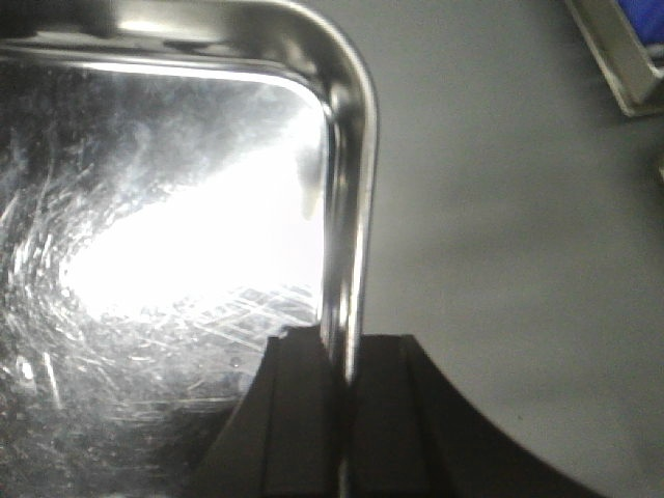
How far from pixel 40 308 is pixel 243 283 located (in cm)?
5.6

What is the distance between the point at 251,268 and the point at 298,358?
0.054 m

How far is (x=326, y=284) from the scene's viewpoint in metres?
0.147

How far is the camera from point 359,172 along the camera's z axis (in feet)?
0.462

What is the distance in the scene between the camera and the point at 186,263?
0.148 m

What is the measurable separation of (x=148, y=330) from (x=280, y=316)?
0.037 metres

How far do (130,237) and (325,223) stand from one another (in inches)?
2.22

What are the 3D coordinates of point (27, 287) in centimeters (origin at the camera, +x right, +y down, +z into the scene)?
(-8.5, 1.6, 14.5)

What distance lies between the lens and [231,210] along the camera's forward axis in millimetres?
150

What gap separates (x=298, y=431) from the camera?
0.259 feet

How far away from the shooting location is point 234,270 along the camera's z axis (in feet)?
0.487

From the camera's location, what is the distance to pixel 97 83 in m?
0.152

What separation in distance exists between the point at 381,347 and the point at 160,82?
4.11 inches

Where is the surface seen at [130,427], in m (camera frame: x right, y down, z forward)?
(-0.056, 0.054, 0.143)

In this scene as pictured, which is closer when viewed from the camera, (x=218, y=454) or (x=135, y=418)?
(x=218, y=454)

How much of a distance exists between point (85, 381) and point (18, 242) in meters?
0.044

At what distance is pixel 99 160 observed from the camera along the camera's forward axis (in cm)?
15.1

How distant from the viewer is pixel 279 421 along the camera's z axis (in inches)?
3.20

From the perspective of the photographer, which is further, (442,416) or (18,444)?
(18,444)

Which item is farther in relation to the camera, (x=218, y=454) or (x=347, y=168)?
(x=347, y=168)

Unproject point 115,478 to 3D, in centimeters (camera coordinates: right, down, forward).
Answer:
(-6.0, 6.8, 14.3)
